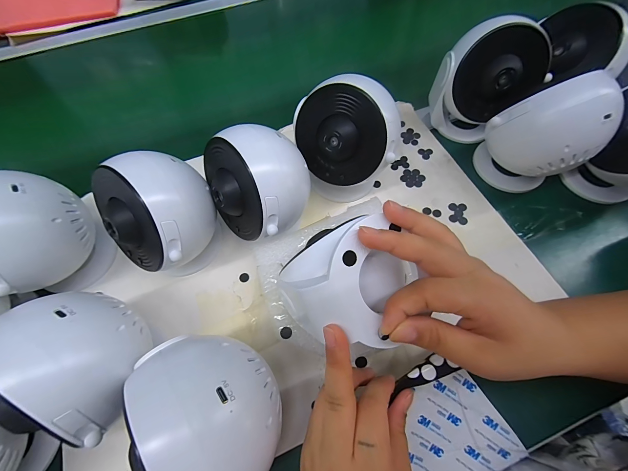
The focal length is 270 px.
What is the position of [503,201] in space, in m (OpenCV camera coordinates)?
(0.231, -0.042, 0.331)

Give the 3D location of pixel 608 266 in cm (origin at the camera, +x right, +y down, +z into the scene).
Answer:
(32.6, 3.4, 30.1)

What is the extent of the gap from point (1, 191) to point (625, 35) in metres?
0.61

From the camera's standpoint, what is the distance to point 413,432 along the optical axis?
20.9cm

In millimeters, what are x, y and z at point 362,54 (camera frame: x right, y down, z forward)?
(193, -722, 1087)

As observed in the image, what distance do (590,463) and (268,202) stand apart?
0.984 ft

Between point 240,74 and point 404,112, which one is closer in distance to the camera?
point 404,112

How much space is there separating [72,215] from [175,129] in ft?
3.36

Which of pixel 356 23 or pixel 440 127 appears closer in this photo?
pixel 440 127

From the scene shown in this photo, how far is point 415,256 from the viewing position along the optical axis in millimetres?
161

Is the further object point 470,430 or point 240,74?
point 240,74

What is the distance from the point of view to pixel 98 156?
3.334 feet

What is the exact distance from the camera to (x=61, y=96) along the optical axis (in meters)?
0.90

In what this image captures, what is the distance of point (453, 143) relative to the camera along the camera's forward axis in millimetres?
371

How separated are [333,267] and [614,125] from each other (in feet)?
0.99

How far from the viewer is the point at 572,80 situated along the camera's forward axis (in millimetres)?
252

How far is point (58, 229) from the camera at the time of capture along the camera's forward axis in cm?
23.5

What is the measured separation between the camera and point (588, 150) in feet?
0.84

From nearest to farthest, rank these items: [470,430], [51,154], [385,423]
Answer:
[385,423], [470,430], [51,154]

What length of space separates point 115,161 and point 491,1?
1401 millimetres

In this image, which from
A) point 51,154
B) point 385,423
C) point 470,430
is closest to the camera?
point 385,423

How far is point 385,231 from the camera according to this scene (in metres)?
0.16

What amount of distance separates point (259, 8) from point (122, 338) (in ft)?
3.90
